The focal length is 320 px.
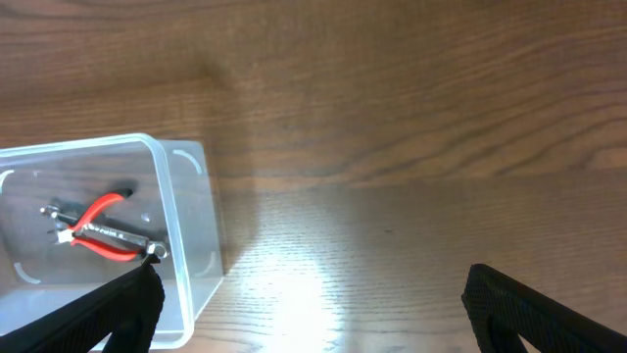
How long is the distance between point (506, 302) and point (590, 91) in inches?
12.15

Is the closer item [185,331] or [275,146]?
[185,331]

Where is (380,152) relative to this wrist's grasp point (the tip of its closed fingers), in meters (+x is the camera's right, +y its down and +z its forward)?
(0.070, -0.057, 0.222)

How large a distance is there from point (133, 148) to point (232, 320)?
0.227 meters

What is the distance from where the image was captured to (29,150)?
27.0 centimetres

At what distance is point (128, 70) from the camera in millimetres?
343

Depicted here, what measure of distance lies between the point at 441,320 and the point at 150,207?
1.121ft

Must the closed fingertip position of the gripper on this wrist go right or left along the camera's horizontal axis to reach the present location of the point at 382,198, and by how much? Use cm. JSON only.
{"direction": "right", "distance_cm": 7.3}

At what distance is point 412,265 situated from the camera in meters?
0.329

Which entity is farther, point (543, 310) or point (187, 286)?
point (187, 286)

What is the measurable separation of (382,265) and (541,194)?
16.6 centimetres

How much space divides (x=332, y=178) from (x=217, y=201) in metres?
0.129

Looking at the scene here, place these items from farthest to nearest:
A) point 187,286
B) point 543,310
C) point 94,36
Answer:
1. point 94,36
2. point 187,286
3. point 543,310

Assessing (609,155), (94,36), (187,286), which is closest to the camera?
(187,286)

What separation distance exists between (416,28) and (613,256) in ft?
0.933

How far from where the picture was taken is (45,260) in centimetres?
39.4

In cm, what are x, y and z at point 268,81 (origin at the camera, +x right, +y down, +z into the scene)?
(-4.2, -9.4, 32.2)

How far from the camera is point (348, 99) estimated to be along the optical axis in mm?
313

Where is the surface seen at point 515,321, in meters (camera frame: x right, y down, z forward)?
(0.046, 0.033, 0.071)

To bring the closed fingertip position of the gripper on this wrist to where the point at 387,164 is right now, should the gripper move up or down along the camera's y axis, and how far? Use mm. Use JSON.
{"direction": "up", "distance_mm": 46}

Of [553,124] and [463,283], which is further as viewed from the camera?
[463,283]

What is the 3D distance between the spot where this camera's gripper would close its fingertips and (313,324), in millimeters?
293

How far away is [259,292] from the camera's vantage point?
36.0 centimetres

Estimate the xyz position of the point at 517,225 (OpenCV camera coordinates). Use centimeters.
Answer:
(20.2, 4.9, 30.7)

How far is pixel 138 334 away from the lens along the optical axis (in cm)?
8.6

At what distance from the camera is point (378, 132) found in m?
0.314

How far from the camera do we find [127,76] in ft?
1.129
